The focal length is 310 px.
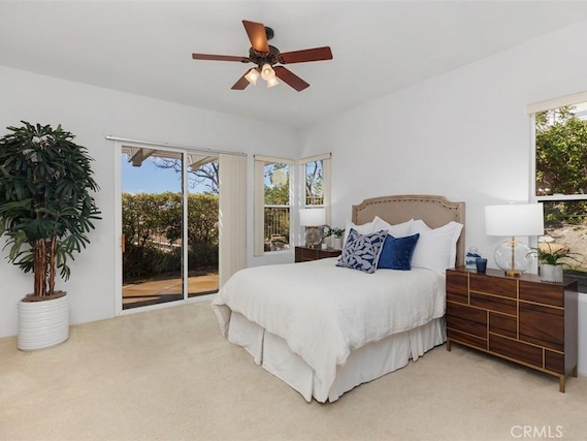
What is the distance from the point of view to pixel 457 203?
3.23 metres

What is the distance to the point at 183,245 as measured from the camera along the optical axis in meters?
4.42

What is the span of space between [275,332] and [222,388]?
551mm

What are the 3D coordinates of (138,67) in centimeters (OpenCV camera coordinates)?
(-160, -158, 325)

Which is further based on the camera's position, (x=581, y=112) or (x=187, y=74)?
(x=187, y=74)

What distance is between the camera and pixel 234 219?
4768mm

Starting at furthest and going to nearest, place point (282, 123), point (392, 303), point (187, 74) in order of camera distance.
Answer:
point (282, 123), point (187, 74), point (392, 303)

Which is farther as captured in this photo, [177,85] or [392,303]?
[177,85]

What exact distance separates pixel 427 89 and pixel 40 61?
4.08 meters

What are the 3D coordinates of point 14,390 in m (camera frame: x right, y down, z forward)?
(-2.01, 1.23, 2.27)

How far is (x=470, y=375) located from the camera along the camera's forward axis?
94.7 inches

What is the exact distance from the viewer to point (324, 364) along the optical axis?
1938mm

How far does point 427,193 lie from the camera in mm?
3576

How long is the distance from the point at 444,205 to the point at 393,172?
0.84 meters

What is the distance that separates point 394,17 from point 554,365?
2827 millimetres

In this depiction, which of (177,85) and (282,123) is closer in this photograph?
(177,85)

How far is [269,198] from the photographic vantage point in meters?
5.30

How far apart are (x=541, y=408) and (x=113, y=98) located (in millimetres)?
5046

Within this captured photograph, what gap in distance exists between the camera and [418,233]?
323 centimetres

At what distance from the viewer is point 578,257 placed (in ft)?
8.42

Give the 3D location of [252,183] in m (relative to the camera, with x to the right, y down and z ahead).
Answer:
(-0.66, -0.60, 5.01)

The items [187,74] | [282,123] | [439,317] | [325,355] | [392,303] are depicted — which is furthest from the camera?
[282,123]

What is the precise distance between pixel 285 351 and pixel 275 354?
13 cm
